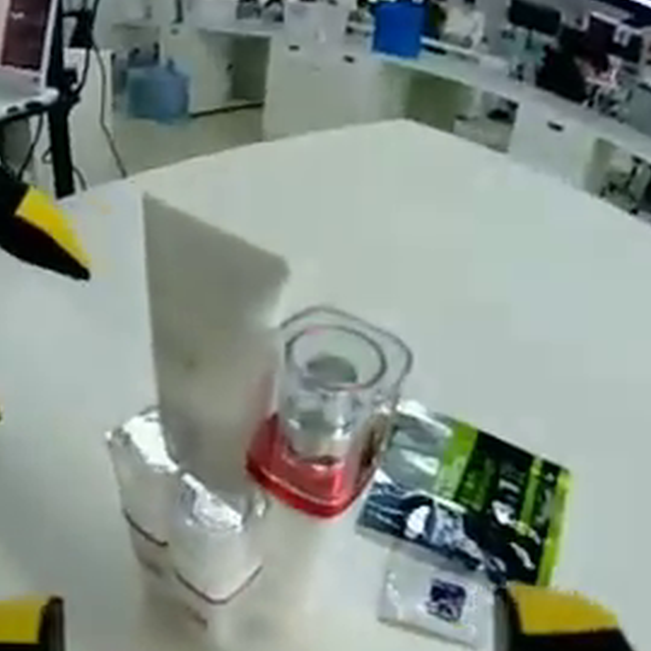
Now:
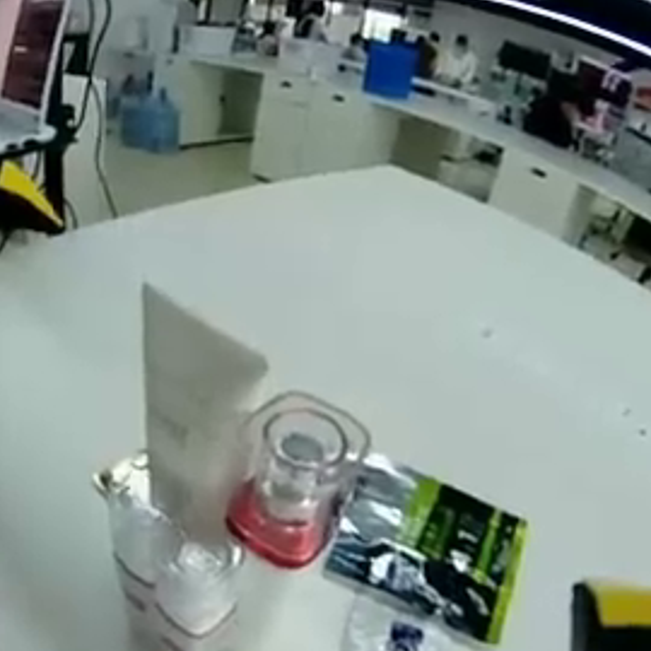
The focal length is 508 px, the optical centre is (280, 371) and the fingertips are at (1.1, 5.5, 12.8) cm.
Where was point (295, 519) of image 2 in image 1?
[326, 456]
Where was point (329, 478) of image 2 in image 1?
[364, 403]
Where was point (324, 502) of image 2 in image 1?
[358, 435]
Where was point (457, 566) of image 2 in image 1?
[499, 518]
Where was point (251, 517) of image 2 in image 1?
[277, 458]
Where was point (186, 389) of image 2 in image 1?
[197, 309]
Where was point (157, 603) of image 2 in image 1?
[173, 566]
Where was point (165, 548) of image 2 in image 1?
[178, 500]
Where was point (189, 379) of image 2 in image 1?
[199, 297]
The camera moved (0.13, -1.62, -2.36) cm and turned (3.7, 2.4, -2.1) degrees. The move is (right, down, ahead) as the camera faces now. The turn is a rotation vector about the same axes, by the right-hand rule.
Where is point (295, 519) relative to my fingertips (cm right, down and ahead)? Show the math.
In image 1: (326, 456)
Lens distortion: too large to triangulate
Estimated depth ≈ 17.1 cm
Right of the camera ≈ 0.5 cm
Down from the camera ≈ 5.2 cm
From the fingertips = (right, down, depth) - fingertips = (0.5, 5.2, 17.1) - (1.1, 5.5, 12.8) = (-0.6, -0.3, 4.3) cm
Between the fingers? no
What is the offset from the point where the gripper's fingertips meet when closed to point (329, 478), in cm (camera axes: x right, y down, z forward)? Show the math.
In image 1: (364, 403)
Lens distortion: small
Without the rotation = (364, 403) rotated by (-3.7, -2.4, 2.1) degrees = (341, 438)
Shift in y = 438 - 478 = -40 px
Pixels from centre = 438 - 371 = 67 px
Depth = (focal length * move down - pixels from centre * move ahead) / shift = (508 * (-1.62) - 67 * (-2.36)) / (-40) = (-822.96 - (-158.12)) / (-40) = -664.84 / (-40) = 16.6 cm
Right of the camera = (x - centre x) * depth / focal length = (329 - 280) * 16.6 / 508 = 1.6 cm
Down from the camera = (y - centre y) * depth / focal length = (478 - 371) * 16.6 / 508 = 3.5 cm
From the fingertips = (right, down, depth) - fingertips = (1.6, 3.5, 16.6) - (1.1, 5.5, 12.8) = (0.5, -2.0, 3.8) cm
Between the fingers? no
